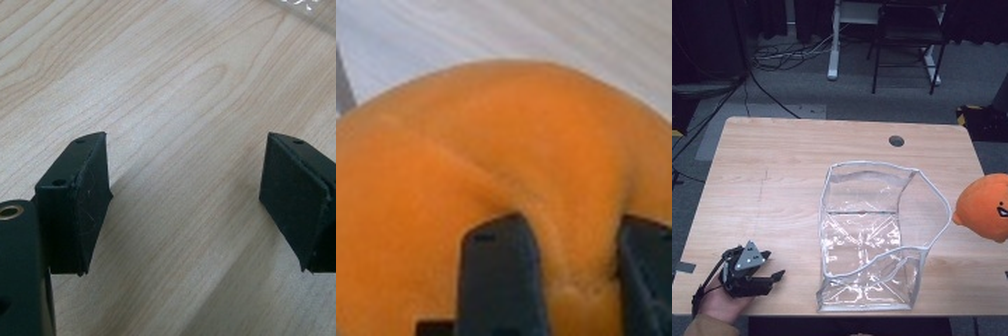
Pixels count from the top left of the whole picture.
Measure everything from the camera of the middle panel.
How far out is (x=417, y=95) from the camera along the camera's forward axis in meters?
0.14

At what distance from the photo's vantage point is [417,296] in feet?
0.35

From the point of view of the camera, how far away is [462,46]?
1.439 ft

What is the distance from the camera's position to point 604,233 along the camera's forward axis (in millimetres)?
103

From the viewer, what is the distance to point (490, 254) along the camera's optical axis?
9.1 centimetres

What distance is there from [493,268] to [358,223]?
0.04 meters

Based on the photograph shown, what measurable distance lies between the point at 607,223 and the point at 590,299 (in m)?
0.01

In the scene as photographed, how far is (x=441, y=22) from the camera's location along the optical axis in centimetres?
44.5

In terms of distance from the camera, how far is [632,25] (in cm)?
45.6

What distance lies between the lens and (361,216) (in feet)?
0.39

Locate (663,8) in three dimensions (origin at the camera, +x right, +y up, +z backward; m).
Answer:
(0.096, 0.096, -0.463)

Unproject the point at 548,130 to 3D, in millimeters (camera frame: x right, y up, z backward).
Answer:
(7, 6, -123)
